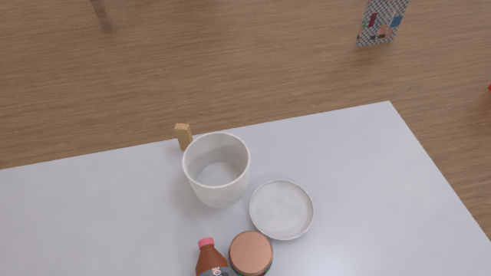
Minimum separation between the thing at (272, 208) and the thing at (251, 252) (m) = 0.006
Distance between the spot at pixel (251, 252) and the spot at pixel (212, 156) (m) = 0.240
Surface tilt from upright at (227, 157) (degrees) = 7
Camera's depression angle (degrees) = 52
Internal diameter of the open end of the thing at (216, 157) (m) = 0.131
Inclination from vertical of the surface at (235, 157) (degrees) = 6
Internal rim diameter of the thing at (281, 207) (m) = 0.134
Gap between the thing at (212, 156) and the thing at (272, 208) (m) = 0.019
